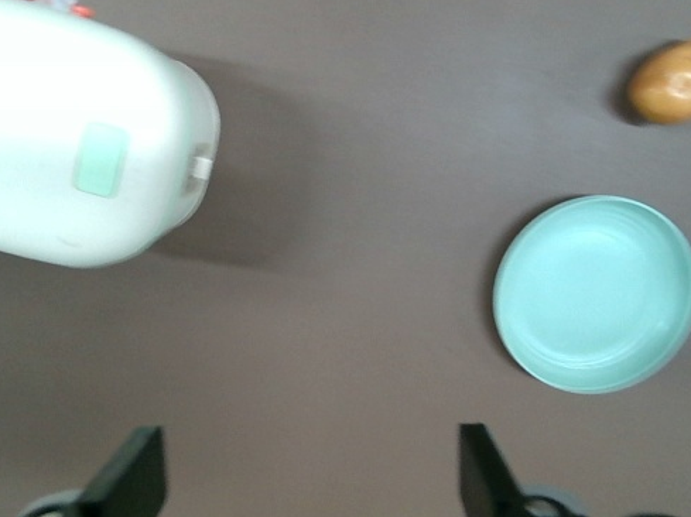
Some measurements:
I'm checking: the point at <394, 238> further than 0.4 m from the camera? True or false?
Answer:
True
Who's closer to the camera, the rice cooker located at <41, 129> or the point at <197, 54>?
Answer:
Pretty sure it's the rice cooker located at <41, 129>.
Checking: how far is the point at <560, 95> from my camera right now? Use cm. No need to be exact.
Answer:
Roughly 51 cm from the viewpoint.
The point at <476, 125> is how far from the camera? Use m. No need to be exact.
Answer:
0.51 m, roughly.
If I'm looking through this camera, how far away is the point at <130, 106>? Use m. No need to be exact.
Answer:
It's roughly 0.33 m from the lens.
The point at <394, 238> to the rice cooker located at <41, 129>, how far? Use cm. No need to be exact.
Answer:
32 cm
